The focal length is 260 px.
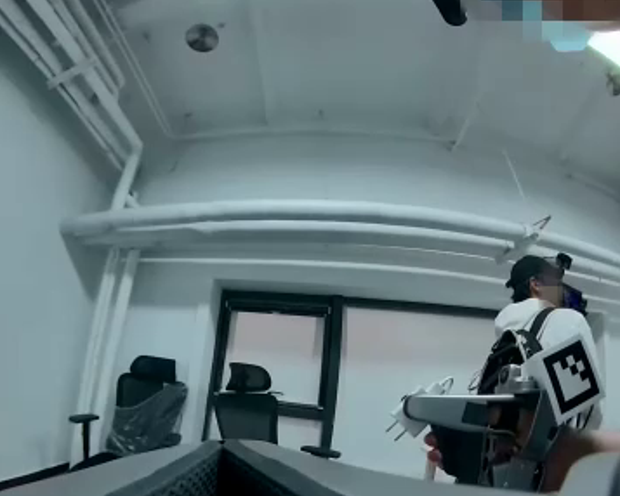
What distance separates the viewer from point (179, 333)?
1.67 metres

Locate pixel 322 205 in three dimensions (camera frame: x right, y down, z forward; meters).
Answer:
(0.070, -0.237, 1.546)

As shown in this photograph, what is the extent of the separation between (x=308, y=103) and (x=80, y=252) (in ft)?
7.74

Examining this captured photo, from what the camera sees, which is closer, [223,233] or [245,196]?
[223,233]

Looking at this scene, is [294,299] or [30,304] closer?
[30,304]

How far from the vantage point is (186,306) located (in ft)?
5.82

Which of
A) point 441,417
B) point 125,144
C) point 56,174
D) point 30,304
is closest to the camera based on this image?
point 441,417

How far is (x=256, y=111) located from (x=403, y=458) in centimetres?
317.4

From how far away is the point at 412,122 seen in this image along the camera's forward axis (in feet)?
8.32

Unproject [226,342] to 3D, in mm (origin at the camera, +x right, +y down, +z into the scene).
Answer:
(-649, 759, 1949)

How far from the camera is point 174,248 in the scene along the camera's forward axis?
1.98m

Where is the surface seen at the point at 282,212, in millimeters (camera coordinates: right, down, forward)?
(-151, -203, 1523)

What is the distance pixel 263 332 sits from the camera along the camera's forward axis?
2043 millimetres

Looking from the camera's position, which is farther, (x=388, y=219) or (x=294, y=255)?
(x=294, y=255)

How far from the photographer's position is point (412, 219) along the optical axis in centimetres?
158.1

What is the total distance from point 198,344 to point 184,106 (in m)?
2.17

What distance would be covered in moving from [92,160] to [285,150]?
5.570 ft

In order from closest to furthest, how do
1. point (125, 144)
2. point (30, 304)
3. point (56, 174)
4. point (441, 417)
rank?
point (441, 417) < point (30, 304) < point (56, 174) < point (125, 144)

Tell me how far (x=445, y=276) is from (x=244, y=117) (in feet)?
7.18

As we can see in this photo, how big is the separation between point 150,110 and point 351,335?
2.68 metres

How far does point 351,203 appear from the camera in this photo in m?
1.56

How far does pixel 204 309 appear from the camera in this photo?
69.48 inches

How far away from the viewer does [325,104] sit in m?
2.39
